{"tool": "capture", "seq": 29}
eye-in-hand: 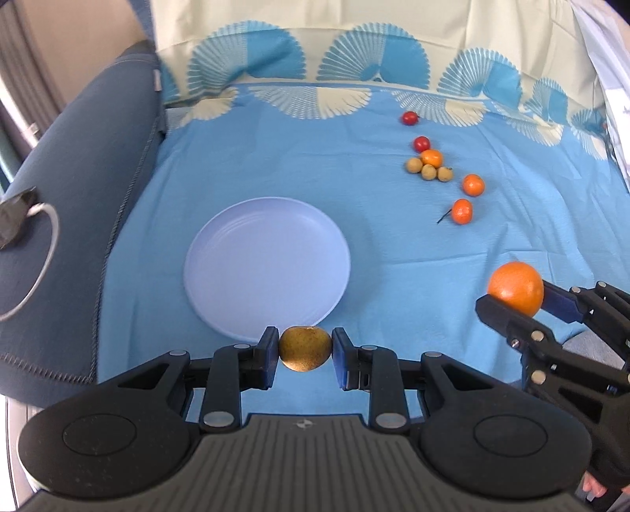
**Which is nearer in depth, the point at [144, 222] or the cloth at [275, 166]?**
point at [144, 222]

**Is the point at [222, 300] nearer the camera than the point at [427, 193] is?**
Yep

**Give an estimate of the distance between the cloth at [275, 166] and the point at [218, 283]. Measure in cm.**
21.7

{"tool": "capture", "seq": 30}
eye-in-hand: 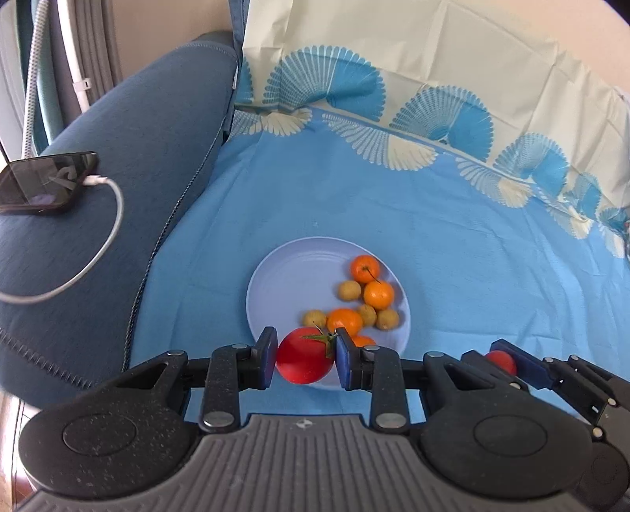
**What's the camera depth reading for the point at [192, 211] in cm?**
36.5

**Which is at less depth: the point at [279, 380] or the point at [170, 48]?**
point at [279, 380]

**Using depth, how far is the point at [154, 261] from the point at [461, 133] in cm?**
66.1

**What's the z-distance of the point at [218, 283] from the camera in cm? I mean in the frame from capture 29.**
33.2

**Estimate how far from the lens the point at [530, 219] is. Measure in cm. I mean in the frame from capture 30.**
52.1

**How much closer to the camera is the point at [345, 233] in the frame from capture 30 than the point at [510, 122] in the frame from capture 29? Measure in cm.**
11.3

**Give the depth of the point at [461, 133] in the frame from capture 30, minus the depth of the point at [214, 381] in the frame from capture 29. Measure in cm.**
48.6

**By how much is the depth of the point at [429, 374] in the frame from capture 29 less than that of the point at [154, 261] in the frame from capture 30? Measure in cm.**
22.4

